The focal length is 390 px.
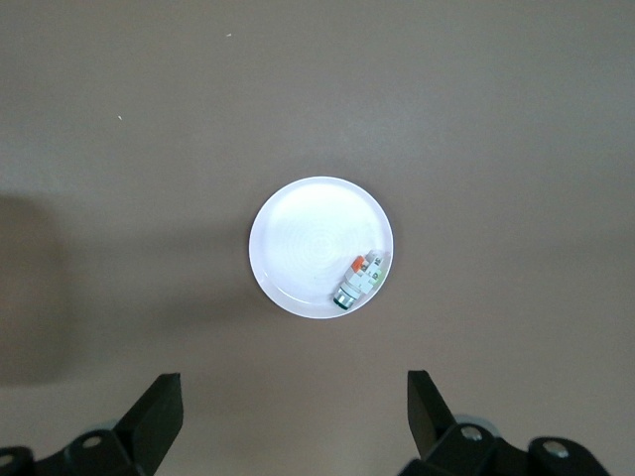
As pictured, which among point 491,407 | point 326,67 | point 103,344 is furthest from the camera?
point 491,407

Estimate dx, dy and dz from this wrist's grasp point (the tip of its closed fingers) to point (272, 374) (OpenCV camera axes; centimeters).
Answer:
(-5.5, 12.7, 36.8)

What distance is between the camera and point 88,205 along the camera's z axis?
484 millimetres

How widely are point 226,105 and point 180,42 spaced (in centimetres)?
9.1

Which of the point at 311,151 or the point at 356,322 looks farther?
the point at 356,322

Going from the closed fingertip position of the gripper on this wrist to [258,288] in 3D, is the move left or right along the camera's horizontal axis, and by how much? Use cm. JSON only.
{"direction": "left", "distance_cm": 7.1}

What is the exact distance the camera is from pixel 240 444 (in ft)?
1.789

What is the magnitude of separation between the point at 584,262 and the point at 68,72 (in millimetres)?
715

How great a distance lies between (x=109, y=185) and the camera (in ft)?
1.579

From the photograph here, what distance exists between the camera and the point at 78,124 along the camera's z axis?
468 millimetres

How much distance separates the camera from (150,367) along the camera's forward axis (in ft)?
1.708

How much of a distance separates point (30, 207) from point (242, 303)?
0.293 meters

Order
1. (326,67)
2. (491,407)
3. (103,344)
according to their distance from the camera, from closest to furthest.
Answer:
(326,67), (103,344), (491,407)

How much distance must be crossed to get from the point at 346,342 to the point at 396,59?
1.230 feet

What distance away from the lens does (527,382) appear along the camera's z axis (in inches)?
21.84

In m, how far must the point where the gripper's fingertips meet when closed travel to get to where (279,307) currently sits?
0.358

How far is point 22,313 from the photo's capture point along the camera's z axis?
500 mm

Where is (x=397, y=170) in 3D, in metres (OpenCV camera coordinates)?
(0.101, -0.090, 0.497)

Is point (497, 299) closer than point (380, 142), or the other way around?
point (380, 142)

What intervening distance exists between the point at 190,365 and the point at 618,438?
64.4 cm

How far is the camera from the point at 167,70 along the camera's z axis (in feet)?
1.522

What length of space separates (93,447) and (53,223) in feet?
1.578

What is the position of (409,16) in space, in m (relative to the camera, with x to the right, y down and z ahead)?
(0.110, -0.275, 0.469)

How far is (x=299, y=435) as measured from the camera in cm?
54.8

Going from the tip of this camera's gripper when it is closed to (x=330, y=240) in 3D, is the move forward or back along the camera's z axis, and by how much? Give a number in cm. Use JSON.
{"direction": "forward", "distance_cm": 34.0}

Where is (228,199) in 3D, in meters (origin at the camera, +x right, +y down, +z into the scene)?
(-0.117, -0.051, 0.492)

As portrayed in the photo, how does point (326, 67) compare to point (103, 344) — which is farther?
point (103, 344)
